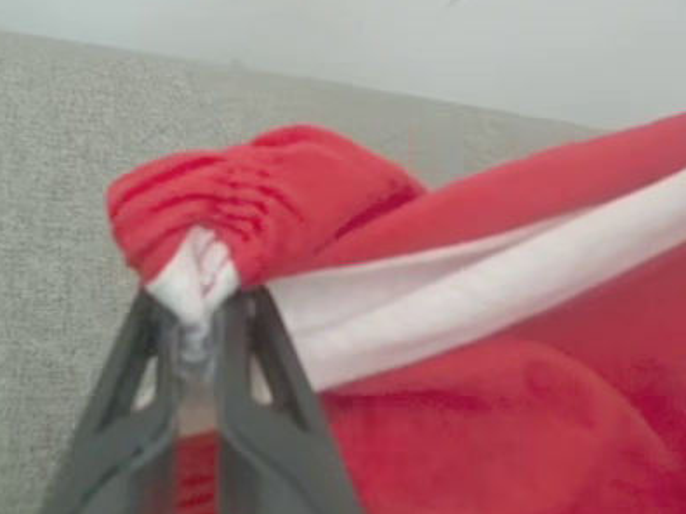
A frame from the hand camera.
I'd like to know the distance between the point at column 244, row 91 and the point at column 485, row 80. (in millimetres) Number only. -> 273
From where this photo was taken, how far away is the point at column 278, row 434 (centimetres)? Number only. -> 8.0
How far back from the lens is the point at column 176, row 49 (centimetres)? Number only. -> 48.6
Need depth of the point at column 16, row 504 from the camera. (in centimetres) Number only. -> 14.0
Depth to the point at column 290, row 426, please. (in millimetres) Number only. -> 82
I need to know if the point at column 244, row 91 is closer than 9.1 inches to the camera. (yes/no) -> No
